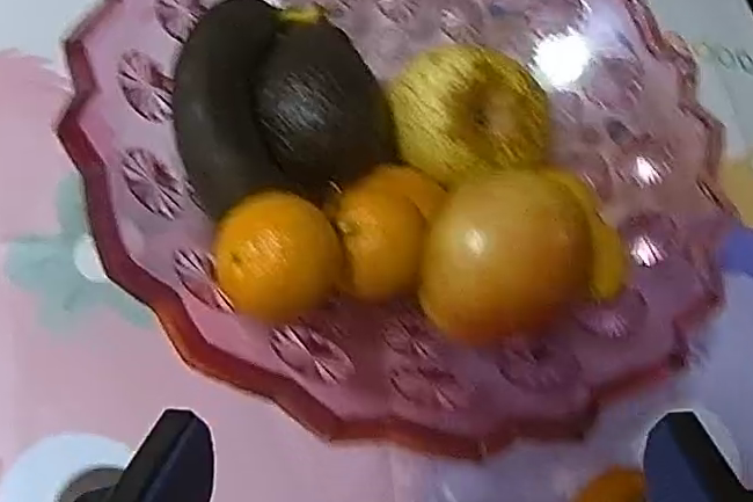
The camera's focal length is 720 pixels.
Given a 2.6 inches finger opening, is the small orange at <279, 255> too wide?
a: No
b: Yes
a
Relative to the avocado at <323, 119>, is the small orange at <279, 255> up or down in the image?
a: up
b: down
b
